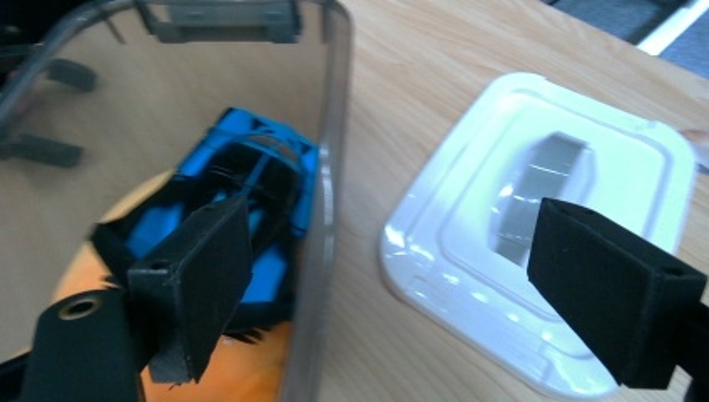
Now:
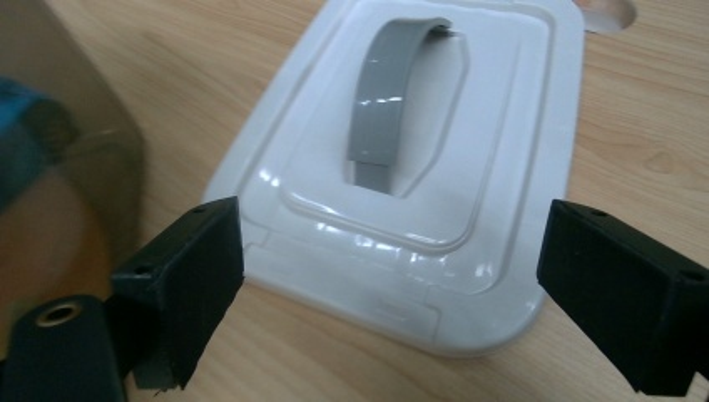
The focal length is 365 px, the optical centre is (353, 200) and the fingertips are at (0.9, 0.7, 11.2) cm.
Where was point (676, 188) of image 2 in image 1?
out of view
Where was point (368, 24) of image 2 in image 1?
[516, 118]
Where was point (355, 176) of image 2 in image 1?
[497, 246]
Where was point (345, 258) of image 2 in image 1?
[484, 306]
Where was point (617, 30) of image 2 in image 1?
out of view
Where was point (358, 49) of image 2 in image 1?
[506, 141]
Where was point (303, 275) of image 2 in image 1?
[452, 310]
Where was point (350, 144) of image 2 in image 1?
[501, 225]
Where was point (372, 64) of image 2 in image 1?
[533, 171]
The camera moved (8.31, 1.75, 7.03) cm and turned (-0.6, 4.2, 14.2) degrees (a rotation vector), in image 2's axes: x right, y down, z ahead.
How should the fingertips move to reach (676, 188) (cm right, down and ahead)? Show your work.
In image 1: out of view, so can't triangulate
Estimated depth ≈ 17.4 cm
Right of the camera ≈ 15.6 cm
Down from the camera ≈ -0.6 cm
Offset = (right, down, depth) - fingertips = (15.6, -0.6, 17.4) - (0.9, 0.7, 11.2) = (14.7, -1.3, 6.2) cm
Is that point where the fingertips would close? no
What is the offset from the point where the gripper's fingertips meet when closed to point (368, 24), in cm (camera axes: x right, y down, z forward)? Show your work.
In image 1: (516, 118)
Lens distortion: small
With the camera's turn undone = (516, 118) rotated by (0.6, -4.2, -14.2) degrees = (461, 83)
Parallax in x = 461 - 368 = 93 px
Pixels from centre = 461 - 353 = 108 px
Depth = (focal length × move right - pixels from centre × move ahead) / parallax = (365 × 8.31 - 108 × 7.03) / 93 = (3033.15 - 759.24) / 93 = 2273.91 / 93 = 24.5 cm
Right of the camera = (x - centre x) × depth / focal length = (368 - 353) × 24.5 / 365 = 1.0 cm
Down from the camera = (y - centre y) × depth / focal length = (24 - 200) × 24.5 / 365 = -11.8 cm
Offset = (right, down, depth) - fingertips = (1.0, -11.8, 24.5) - (0.9, 0.7, 11.2) = (0.1, -12.5, 13.3) cm
Is that point where the fingertips would close? no
